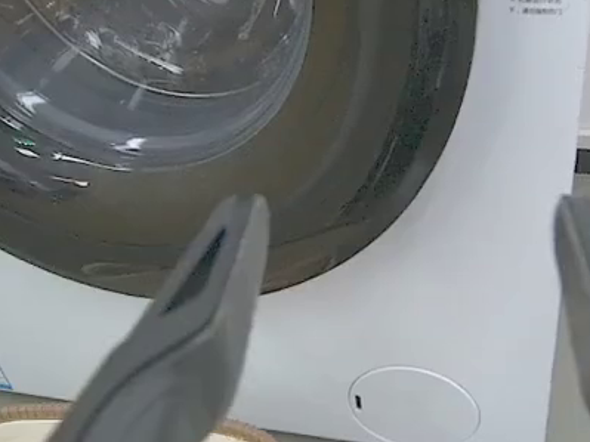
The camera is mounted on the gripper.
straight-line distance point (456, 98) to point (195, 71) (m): 0.222
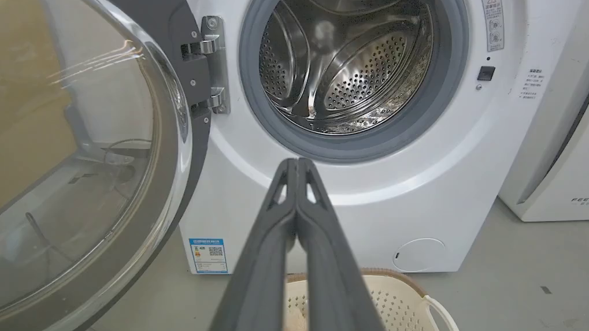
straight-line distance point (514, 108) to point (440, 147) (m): 0.125
